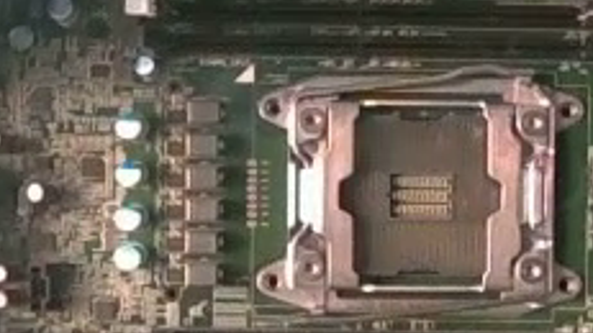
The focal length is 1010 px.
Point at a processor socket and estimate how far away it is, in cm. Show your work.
Pixel: (419, 208)
Endpoints: (291, 192), (553, 192)
Span in pixels = 553 - 291 = 262 px
Real span ≈ 8.3 cm
Depth = focal length × real span / span in pixels = 1010 × 8.3 / 262 = 32.0 cm
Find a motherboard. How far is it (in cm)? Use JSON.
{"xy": [363, 211], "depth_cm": 32.5}
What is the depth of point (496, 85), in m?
0.32
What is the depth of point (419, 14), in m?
0.32
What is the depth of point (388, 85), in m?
0.32
